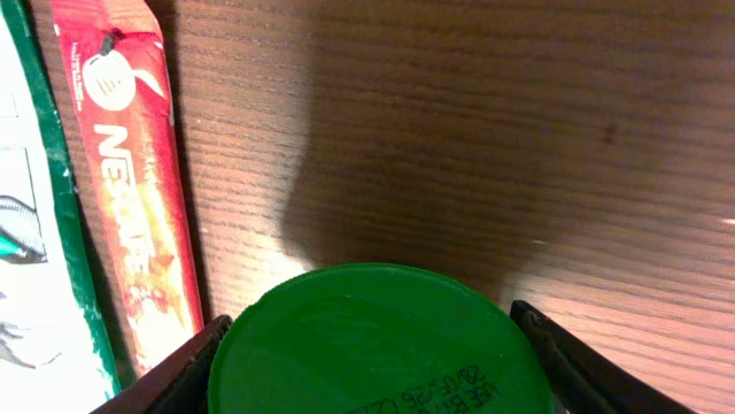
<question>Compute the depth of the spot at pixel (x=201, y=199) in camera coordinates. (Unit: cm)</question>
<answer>11.6 cm</answer>
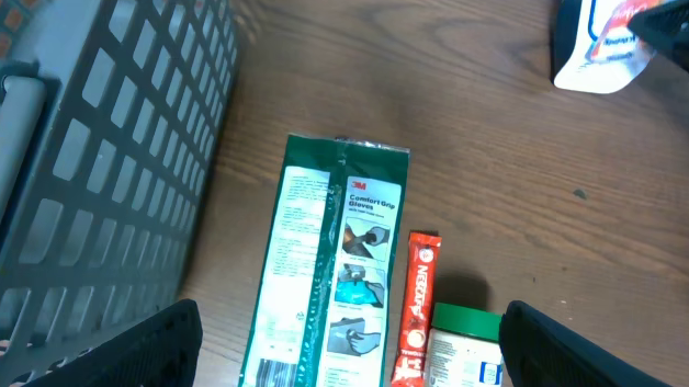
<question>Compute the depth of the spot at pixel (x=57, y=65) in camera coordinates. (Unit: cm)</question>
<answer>14.1 cm</answer>
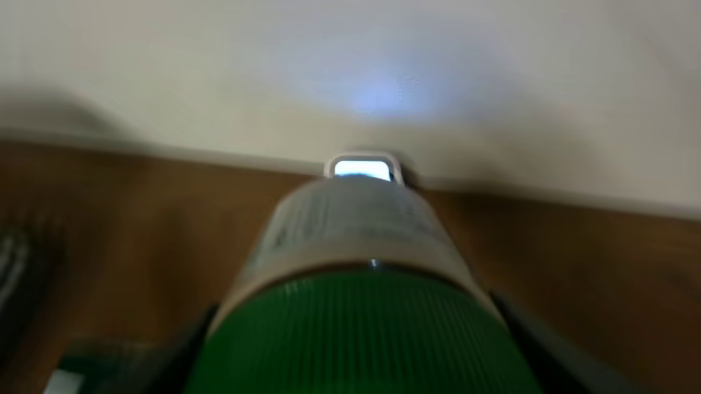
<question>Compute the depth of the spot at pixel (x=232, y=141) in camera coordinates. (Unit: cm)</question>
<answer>50.1 cm</answer>
